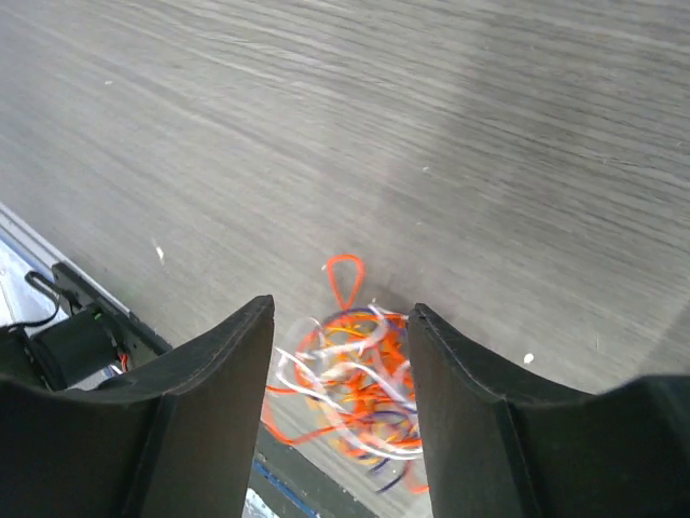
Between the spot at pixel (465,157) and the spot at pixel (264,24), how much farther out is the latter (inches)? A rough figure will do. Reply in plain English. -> Approximately 1 inch.
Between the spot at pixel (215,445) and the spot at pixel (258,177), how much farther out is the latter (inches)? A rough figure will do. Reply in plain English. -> Approximately 6 inches.
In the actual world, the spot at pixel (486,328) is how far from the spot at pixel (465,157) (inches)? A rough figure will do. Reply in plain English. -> Around 3 inches, point to point.
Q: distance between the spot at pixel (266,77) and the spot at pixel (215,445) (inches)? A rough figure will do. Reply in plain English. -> Just about 7 inches.
